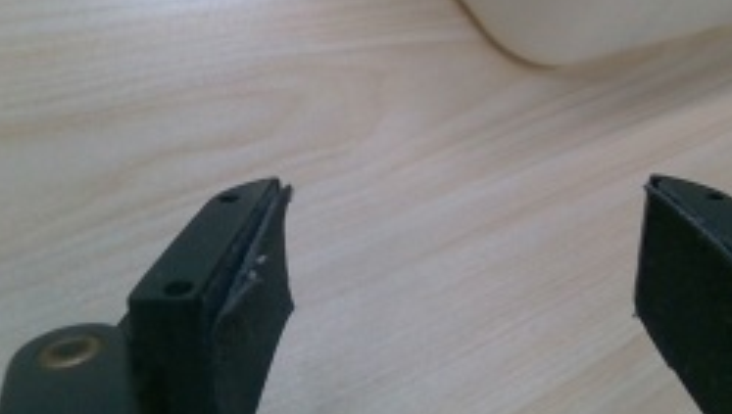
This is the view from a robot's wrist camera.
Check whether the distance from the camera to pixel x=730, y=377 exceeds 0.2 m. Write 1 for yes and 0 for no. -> 0
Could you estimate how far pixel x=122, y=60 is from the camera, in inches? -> 7.1 in
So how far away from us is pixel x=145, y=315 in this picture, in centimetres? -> 7.0 cm
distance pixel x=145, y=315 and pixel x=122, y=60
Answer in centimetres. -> 13.1 cm
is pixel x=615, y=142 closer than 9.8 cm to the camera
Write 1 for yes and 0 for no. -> 0
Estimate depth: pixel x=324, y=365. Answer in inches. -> 5.9 in
